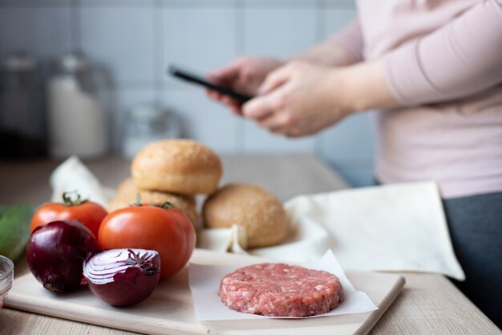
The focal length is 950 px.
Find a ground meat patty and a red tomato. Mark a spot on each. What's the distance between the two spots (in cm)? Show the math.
Ground meat patty: at (281, 290), depth: about 81.9 cm
Red tomato: at (151, 234), depth: about 85.6 cm
Difference in the image plane: about 12.4 cm
Depth difference = 85.6 - 81.9 = 3.7 cm
Straight-line distance = sqrt(difference in the image plane^2 + depth difference^2) = sqrt(12.4^2 + 3.7^2) = 12.9 cm
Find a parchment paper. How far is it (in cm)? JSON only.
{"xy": [220, 311], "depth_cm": 80.9}
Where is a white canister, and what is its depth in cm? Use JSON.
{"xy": [75, 111], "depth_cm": 178.5}
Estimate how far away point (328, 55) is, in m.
1.281
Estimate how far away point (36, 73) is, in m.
1.862
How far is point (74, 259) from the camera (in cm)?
82.7
